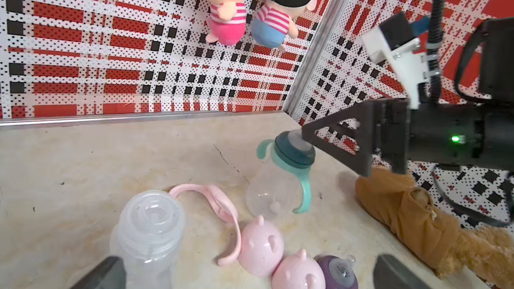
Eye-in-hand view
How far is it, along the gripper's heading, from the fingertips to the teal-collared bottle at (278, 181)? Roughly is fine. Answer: 11 inches.
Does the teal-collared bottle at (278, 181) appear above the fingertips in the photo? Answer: Yes.
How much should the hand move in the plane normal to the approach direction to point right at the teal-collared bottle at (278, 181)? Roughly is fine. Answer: 2 inches right, 7 inches down.
